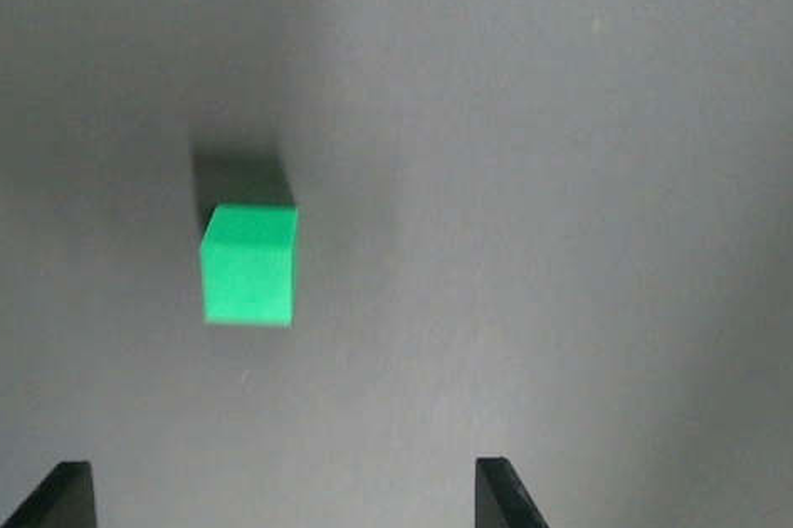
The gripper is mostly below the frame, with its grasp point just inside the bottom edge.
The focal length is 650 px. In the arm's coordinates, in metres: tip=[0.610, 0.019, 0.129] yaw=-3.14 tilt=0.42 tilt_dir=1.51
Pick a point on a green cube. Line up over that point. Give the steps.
Green cube: pixel (247, 266)
Going straight down, the gripper lands at: (309, 251)
Gap right in the image: about -0.022 m
Gap up in the image: about 0.010 m, ignoring height (the point only appears below the landing spot because of the viewpoint)
Image right, in the arm's axes = (cos(yaw), sin(yaw)) = (cos(-3.14), sin(-3.14)) = (-1.000, -0.002)
Image up, in the arm's axes = (-sin(yaw), cos(yaw)) = (0.002, -1.000)
Move = gap right * image right + gap up * image up = -0.022 * (-1.000, -0.002) + 0.010 * (0.002, -1.000) = (0.022, -0.010) m
Goal = tip + move = (0.610, 0.019) + (0.022, -0.010) = (0.632, 0.009) m
Distance to move = sqrt(0.022^2 + (-0.010)^2) = 0.024 m
Already lined up (within 0.02 m)? 0.024 >= 0.02, so no
